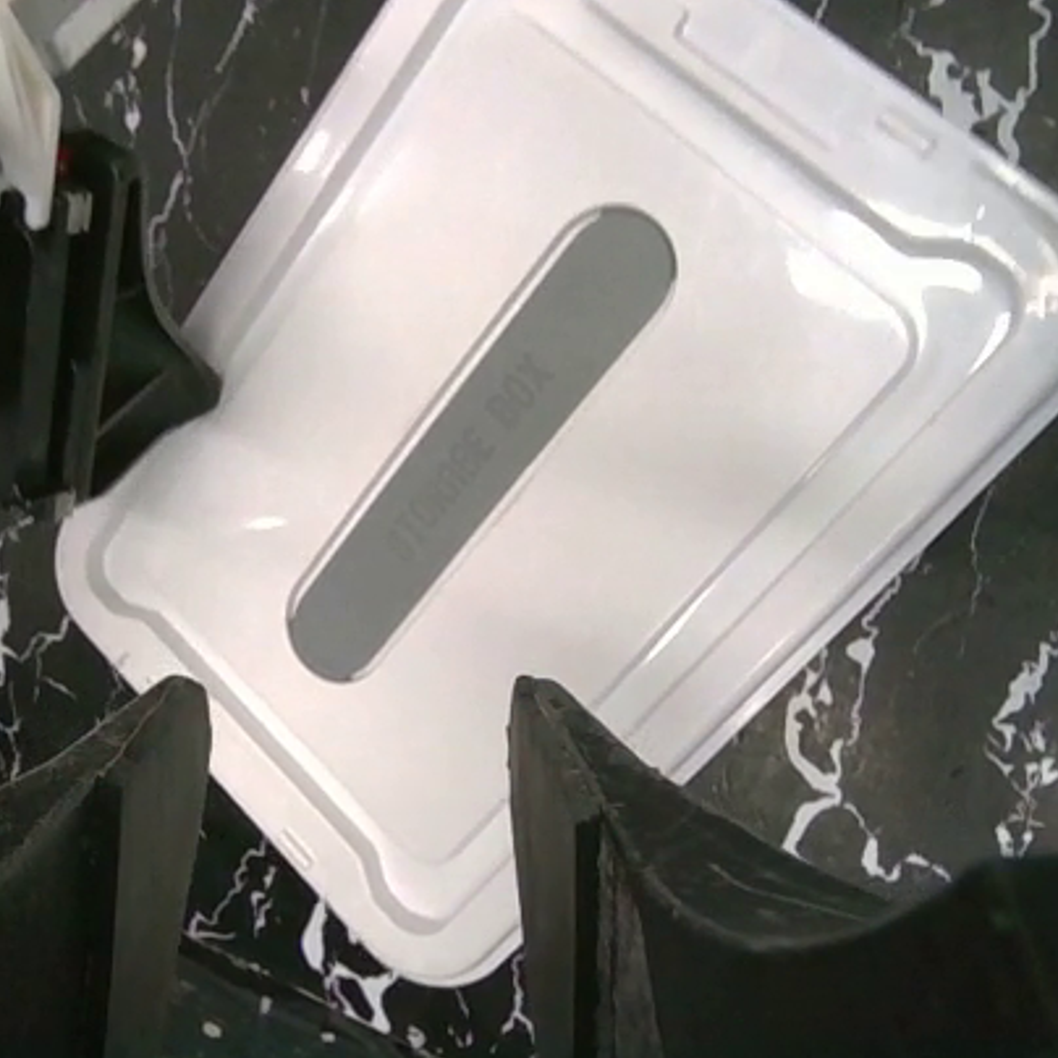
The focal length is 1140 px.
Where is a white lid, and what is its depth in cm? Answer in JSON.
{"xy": [635, 257], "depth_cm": 32.2}
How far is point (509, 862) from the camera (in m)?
0.36
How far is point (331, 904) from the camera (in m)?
0.39
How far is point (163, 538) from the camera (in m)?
0.41
